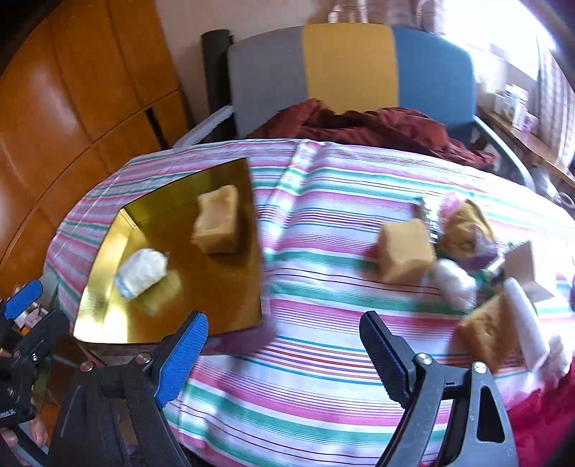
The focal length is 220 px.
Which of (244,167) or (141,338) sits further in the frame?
(244,167)

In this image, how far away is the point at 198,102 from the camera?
1147mm

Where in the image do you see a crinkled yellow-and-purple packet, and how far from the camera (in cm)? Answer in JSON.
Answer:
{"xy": [467, 234], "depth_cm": 17.3}

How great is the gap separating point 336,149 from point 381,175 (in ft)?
0.375

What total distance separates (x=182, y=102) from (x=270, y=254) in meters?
1.424

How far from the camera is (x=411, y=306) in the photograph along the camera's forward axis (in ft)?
0.638

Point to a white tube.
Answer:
(526, 323)

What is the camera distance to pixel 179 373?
7.6cm

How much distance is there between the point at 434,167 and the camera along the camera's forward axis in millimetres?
332

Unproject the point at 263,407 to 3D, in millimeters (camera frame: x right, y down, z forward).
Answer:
(-17, 138, 159)

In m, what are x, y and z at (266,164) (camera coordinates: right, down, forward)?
(-0.031, -0.166, 0.399)

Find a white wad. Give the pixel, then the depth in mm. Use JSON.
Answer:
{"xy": [454, 282], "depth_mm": 169}

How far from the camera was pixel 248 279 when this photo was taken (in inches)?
9.81

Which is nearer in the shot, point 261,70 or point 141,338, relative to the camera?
point 141,338

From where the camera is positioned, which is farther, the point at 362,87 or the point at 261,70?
the point at 261,70

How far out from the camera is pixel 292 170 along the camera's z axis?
372mm

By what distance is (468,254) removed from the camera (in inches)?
6.83

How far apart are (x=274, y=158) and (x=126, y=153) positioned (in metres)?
0.952

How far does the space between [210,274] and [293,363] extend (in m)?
0.148

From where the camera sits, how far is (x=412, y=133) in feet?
1.367
